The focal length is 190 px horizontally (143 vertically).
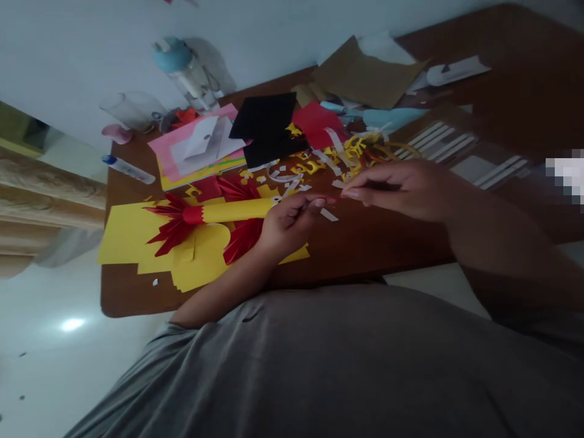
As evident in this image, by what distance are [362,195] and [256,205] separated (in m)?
0.225

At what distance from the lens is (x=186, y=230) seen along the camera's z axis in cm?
41.1

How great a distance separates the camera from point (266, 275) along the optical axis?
302 mm

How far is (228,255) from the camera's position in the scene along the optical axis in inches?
14.99

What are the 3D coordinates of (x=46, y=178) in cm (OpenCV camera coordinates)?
(-88.9, -19.6, 58.9)

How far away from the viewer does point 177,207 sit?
42.8cm

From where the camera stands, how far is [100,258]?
0.435 m

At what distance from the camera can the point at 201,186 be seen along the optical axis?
0.465m

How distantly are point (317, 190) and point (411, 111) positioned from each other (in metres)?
0.311

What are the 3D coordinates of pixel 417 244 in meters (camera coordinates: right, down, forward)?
(0.242, 0.066, 0.405)

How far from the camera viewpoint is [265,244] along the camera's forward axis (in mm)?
272

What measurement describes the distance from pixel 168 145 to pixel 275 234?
0.521 metres

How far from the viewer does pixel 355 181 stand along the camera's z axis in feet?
0.811

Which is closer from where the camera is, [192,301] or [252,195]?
[192,301]

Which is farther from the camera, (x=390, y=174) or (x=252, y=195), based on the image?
(x=252, y=195)

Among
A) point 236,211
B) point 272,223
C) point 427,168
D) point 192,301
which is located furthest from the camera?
point 236,211

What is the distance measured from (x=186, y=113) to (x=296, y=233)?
2.057 ft

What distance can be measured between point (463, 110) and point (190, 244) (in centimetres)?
69.4

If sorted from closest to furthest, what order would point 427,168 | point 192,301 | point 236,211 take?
point 427,168 < point 192,301 < point 236,211

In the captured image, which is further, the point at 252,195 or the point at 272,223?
the point at 252,195

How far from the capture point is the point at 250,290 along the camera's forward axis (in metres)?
0.301

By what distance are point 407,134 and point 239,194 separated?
0.387 m

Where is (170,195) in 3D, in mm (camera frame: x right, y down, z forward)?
(-299, -77, 437)
